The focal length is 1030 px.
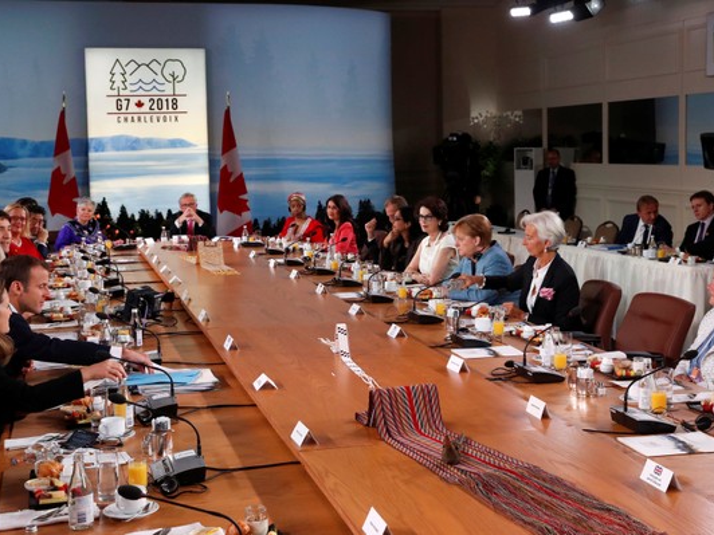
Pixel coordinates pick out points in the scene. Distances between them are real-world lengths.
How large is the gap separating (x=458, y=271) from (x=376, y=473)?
397 cm

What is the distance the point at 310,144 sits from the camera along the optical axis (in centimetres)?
1241

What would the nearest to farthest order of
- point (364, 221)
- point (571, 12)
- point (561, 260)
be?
point (561, 260)
point (571, 12)
point (364, 221)

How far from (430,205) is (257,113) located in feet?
18.5

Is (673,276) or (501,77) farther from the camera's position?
(501,77)

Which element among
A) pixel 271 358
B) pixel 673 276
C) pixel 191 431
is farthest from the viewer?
pixel 673 276

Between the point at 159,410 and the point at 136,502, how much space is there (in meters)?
0.84

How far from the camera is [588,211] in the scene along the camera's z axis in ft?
39.7

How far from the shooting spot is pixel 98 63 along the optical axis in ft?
37.5

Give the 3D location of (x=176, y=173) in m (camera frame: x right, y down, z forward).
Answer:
(-2.07, -1.08, 11.79)

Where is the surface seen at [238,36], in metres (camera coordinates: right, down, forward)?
(-1.38, -2.69, 11.96)

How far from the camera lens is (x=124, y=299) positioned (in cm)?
616

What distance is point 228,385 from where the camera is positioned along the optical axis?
3.91 m

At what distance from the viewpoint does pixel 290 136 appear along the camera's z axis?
12.3 meters

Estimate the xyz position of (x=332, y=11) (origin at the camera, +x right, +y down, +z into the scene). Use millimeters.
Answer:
(-295, -3043, 12223)

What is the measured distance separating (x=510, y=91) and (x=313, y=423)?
11.3m

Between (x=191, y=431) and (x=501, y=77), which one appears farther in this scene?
(x=501, y=77)

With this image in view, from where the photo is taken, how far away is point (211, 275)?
6.90m

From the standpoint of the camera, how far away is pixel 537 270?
5621 mm

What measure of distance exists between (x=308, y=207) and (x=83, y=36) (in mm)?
3239

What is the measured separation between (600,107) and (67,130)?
6.03m

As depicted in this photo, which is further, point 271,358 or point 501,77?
point 501,77

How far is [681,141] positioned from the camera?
10.3 meters
